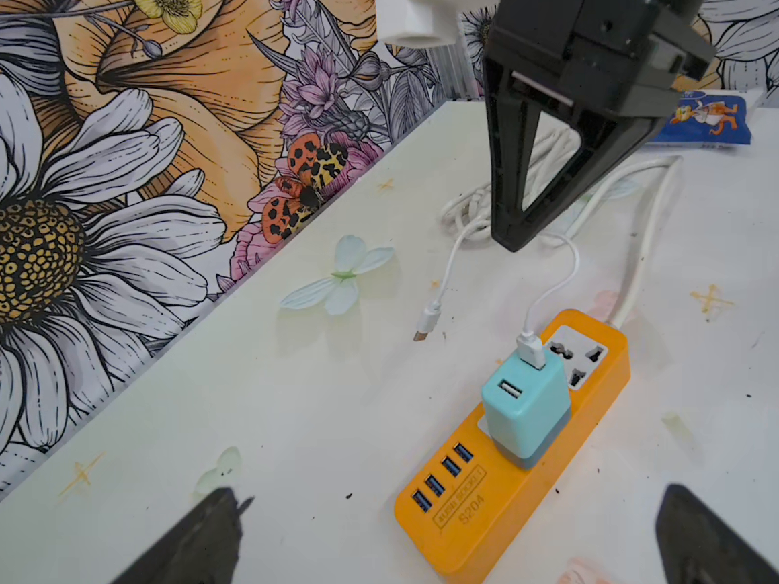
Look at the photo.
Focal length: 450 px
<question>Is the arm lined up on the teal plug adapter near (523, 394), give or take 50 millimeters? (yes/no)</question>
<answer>No.</answer>
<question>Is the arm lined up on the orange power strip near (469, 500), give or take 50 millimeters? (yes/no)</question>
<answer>No.</answer>
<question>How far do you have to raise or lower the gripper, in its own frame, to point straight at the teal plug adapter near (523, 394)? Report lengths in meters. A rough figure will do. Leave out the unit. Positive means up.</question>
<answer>-0.06</answer>
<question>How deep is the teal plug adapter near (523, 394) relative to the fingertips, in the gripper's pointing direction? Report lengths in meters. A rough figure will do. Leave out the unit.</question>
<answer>0.10</answer>
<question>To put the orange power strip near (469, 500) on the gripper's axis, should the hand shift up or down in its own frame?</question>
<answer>down</answer>
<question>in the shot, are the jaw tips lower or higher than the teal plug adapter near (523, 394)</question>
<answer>Lower.</answer>
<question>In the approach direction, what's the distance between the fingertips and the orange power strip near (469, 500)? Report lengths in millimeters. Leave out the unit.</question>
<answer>94</answer>
